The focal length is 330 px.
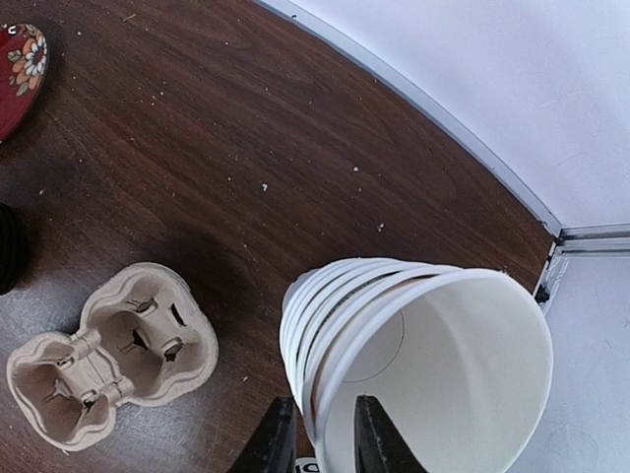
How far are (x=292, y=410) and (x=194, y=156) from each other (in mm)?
247

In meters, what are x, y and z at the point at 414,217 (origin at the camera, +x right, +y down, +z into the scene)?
(0.094, -0.017, 0.320)

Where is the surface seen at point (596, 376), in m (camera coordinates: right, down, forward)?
(0.306, 0.158, 0.258)

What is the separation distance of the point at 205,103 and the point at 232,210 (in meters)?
0.10

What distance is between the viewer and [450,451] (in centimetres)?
11.3

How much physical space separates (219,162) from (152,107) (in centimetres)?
8.7

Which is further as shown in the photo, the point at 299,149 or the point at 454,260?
the point at 454,260

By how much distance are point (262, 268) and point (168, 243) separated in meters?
0.09

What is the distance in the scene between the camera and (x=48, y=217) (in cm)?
24.4

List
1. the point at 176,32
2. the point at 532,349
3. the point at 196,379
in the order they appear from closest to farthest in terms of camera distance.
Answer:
1. the point at 532,349
2. the point at 196,379
3. the point at 176,32

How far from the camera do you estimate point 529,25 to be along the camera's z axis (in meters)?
0.19

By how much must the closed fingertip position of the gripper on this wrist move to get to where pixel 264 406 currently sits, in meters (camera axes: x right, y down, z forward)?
(-0.053, 0.106, 0.189)

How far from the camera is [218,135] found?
11.15 inches

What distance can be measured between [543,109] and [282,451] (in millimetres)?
339

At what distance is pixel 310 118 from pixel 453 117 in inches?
6.84

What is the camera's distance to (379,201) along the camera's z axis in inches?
12.30

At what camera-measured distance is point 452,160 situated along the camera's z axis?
33.3 cm

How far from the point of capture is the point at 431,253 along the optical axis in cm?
32.2

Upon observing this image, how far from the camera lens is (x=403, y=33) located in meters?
0.28

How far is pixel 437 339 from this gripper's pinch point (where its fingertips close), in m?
0.08

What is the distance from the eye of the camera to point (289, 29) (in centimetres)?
30.1

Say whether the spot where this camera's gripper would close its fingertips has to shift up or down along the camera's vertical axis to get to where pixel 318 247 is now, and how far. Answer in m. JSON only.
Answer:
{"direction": "up", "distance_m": 0.042}

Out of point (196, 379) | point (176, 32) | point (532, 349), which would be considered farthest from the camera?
point (176, 32)

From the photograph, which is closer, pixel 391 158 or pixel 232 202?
pixel 232 202

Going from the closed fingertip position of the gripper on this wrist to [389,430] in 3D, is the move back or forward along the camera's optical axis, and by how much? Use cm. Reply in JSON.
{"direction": "back", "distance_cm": 2.1}

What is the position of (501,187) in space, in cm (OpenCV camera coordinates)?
(21.0, -5.3, 34.5)
